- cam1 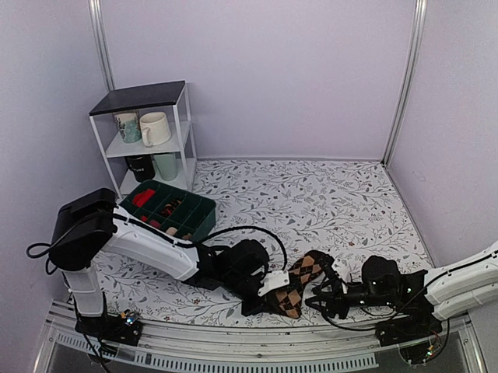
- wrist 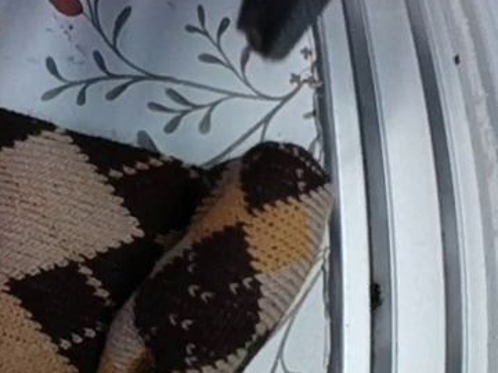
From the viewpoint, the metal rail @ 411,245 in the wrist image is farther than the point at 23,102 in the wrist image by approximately 0.029 m.
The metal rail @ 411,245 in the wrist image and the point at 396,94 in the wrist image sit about 0.049 m from each other.
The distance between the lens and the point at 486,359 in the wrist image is 0.140 m.
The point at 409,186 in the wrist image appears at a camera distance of 0.144 m.
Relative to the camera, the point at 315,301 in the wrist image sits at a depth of 0.125 m.
